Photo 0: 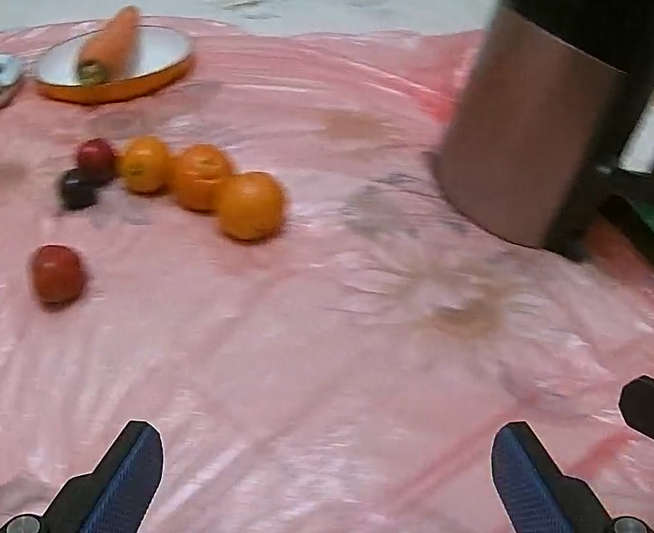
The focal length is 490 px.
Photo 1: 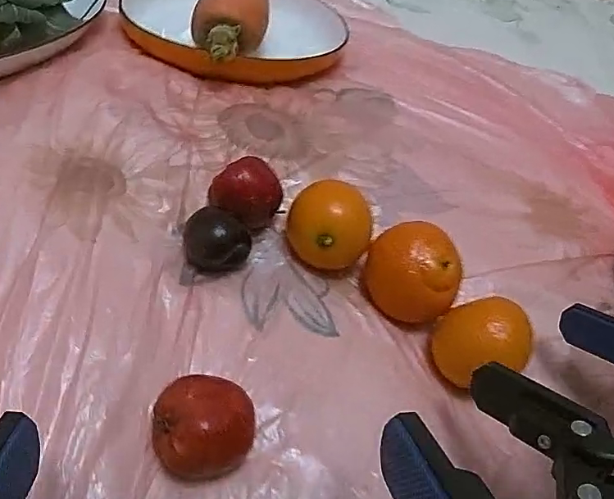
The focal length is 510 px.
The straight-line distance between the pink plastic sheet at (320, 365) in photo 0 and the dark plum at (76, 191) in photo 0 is 19.6 centimetres.
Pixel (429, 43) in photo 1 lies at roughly 41.5 centimetres from the camera.
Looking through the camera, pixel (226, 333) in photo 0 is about 24.0 centimetres away.
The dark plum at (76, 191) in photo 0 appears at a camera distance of 28.6 centimetres.
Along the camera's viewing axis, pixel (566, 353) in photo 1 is 23.1 centimetres out.
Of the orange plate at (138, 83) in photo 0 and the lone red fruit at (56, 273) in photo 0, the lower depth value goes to the lone red fruit.
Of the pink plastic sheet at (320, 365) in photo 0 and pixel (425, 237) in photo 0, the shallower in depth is the pink plastic sheet at (320, 365) in photo 0.
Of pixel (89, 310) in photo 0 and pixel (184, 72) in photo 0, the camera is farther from pixel (184, 72) in photo 0.
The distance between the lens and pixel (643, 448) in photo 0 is 20.3 centimetres.
